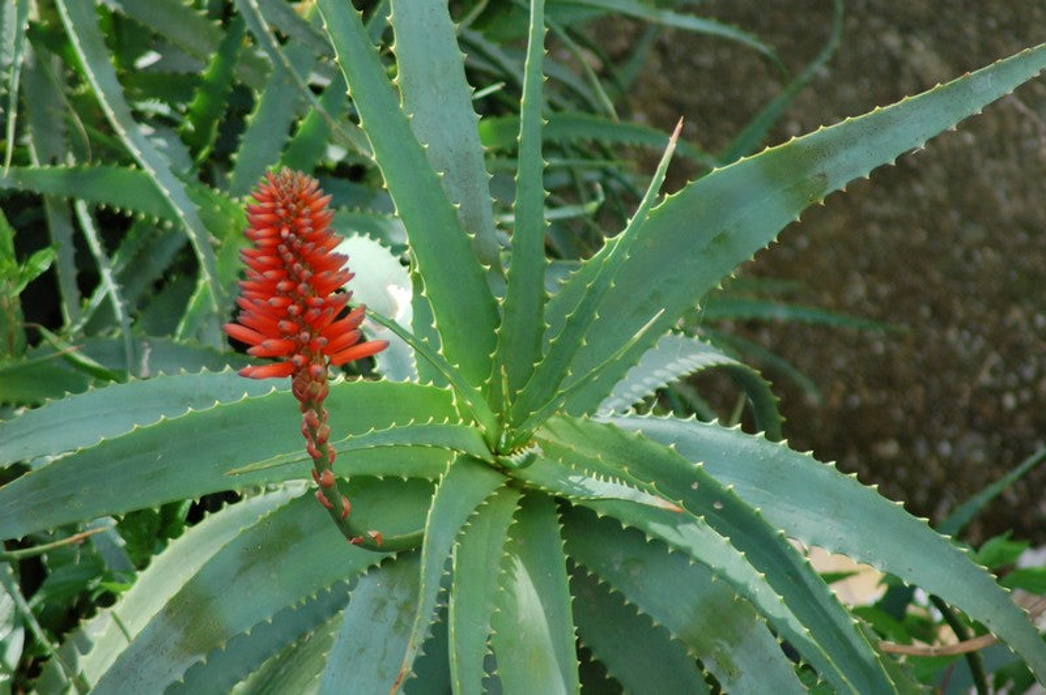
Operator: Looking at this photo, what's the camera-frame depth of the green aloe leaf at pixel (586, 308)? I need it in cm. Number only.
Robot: 110.8
